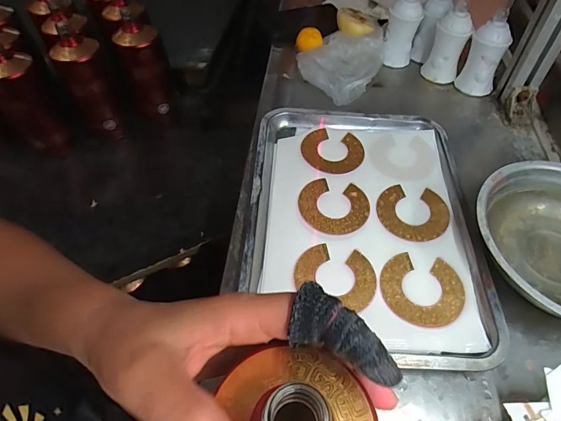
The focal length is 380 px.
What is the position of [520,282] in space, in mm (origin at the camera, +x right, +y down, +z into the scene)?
(224, 67, 338)

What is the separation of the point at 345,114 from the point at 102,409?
17.48 inches

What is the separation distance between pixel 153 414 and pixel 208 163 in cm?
61.7

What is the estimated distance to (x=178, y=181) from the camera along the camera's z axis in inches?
27.75

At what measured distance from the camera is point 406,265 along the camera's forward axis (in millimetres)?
400

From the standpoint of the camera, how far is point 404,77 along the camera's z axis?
0.63 metres

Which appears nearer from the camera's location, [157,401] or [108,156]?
[157,401]

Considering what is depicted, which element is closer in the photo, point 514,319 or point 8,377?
point 8,377

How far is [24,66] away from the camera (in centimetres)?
63.1

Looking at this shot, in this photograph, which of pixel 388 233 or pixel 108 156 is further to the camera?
pixel 108 156

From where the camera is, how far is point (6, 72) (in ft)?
2.04

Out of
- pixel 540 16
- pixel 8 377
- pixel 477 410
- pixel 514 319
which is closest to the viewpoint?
pixel 8 377

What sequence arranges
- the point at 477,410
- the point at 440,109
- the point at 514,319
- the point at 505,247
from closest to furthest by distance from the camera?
the point at 477,410 → the point at 514,319 → the point at 505,247 → the point at 440,109

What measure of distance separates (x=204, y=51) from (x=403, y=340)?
1.23 metres

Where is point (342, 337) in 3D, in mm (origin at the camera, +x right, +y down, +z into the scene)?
(28, 57, 167)

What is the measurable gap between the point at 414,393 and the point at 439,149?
0.31 metres

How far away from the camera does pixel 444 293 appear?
1.242ft

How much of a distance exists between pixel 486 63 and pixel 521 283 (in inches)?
14.70

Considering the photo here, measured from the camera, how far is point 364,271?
395 mm

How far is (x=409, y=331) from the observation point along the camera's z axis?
352mm

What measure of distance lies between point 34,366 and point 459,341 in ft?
1.12

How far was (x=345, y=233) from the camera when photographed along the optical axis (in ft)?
1.40

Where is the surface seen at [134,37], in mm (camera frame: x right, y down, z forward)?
(-247, -294, 654)
